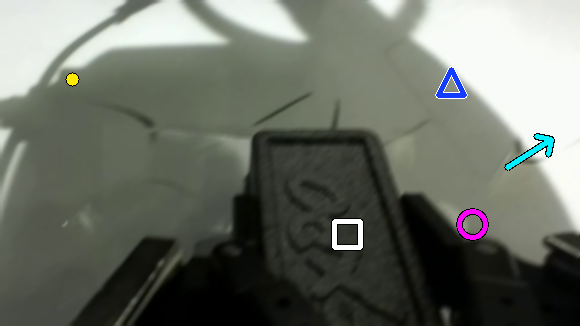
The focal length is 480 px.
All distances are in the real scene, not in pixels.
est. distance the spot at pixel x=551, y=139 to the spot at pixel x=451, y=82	5.9 cm
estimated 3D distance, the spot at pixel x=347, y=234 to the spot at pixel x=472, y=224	10.5 cm
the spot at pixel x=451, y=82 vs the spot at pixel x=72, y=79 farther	the spot at pixel x=451, y=82
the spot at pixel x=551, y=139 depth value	26.4 cm
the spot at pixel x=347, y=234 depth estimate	14.8 cm
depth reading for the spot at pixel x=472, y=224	22.9 cm
